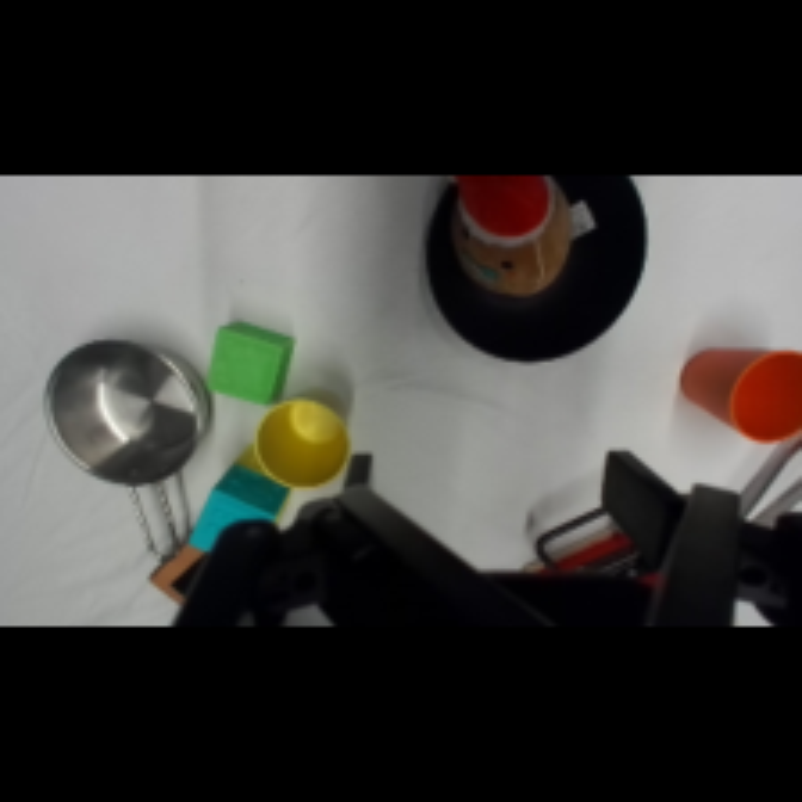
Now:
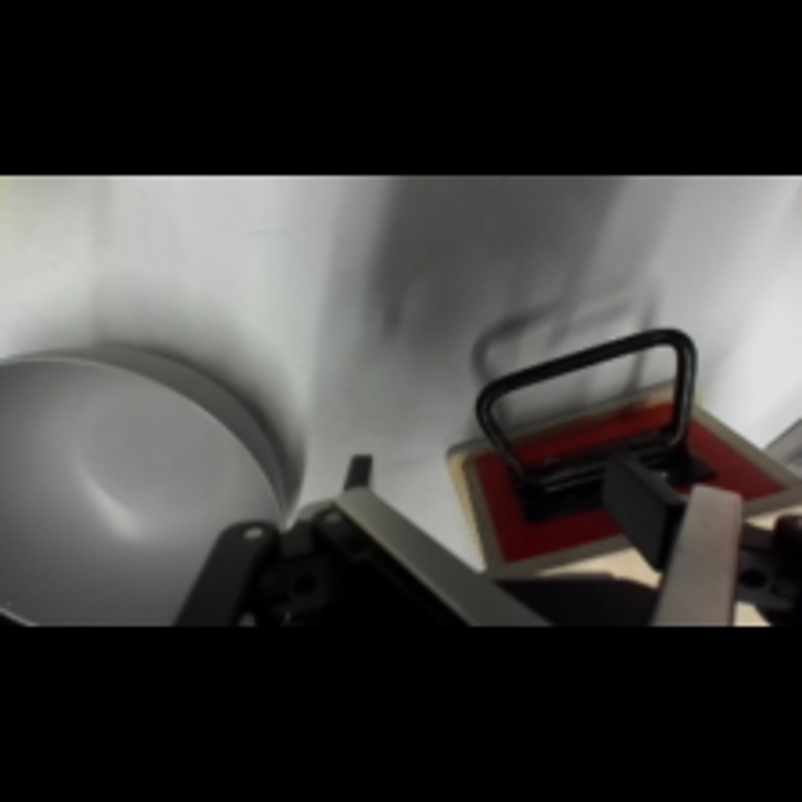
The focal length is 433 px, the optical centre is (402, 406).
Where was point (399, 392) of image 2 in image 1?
[488, 538]
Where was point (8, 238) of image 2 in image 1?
[301, 496]
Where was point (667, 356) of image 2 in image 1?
hidden
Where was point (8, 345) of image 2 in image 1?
hidden
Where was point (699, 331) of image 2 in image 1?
hidden
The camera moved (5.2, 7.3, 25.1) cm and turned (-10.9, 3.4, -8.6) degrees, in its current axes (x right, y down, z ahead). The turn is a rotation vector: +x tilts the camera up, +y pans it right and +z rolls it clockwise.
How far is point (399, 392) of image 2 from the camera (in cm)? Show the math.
In image 1: (488, 538)
Lens distortion: small
Without the rotation = (488, 538) rotated by (10.9, -3.4, 8.6) degrees = (445, 460)
Parallax in y = 460 - 392 = 68 px
Pixels from centre = 460 - 406 = 54 px
Depth = (focal length * move down - pixels from centre * move ahead) / parallax = (433 * 7.3 - 54 * 25.1) / 68 = (3160.9 - 1355.4) / 68 = 1805.5 / 68 = 26.6 cm
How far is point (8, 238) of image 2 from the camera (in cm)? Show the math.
In image 1: (301, 496)
Lens distortion: small
Without the rotation = (301, 496) rotated by (10.9, -3.4, 8.6) degrees = (269, 396)
Parallax in x = 269 - 8 = 261 px
Pixels from centre = 269 - 402 = -133 px
Depth = (focal length * move right - pixels from centre * move ahead) / parallax = (433 * 5.2 - (-133) * 25.1) / 261 = (2251.6 - (-3338.3)) / 261 = 5589.9 / 261 = 21.4 cm
